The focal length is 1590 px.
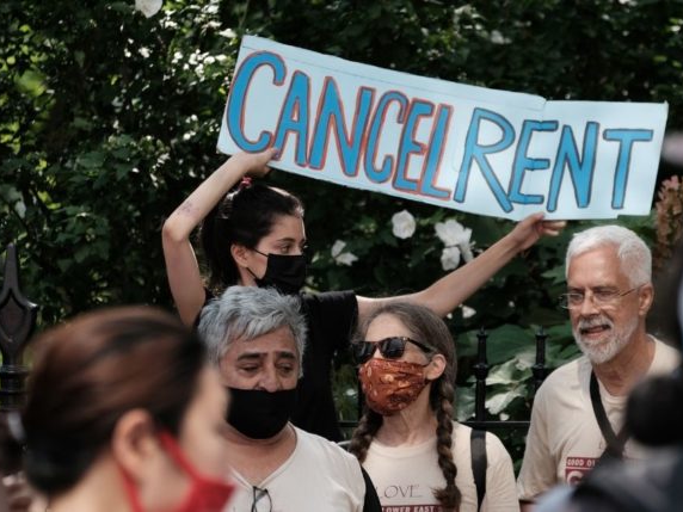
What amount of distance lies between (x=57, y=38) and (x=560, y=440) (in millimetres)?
3445

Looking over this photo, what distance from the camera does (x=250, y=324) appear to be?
4.42 meters

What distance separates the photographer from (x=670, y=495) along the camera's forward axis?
4.99 ft

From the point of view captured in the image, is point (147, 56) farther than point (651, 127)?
Yes

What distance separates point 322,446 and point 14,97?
11.7 ft

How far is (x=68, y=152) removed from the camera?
288 inches

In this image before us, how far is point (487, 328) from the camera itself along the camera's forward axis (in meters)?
7.17

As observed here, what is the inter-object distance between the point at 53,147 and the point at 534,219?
2.73 m

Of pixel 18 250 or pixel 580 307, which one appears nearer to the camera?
pixel 580 307

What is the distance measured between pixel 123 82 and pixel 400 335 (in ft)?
9.29

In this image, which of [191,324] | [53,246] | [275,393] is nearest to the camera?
[275,393]

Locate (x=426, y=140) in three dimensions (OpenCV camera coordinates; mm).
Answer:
(309, -420, 5762)

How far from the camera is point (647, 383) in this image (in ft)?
5.47

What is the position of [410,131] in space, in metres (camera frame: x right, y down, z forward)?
(0.25, -0.45, 5.79)

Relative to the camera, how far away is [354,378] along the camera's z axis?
22.7ft

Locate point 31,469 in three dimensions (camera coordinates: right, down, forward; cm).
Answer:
(-42, 29, 215)

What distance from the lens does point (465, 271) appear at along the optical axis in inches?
221

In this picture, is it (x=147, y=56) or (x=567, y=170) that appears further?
(x=147, y=56)

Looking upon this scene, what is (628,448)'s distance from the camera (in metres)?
4.76

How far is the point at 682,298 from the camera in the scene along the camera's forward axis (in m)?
1.64

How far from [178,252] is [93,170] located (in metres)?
1.83

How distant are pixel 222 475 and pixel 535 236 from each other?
3688 millimetres

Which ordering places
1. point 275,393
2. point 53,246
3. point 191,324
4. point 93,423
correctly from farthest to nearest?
1. point 53,246
2. point 191,324
3. point 275,393
4. point 93,423
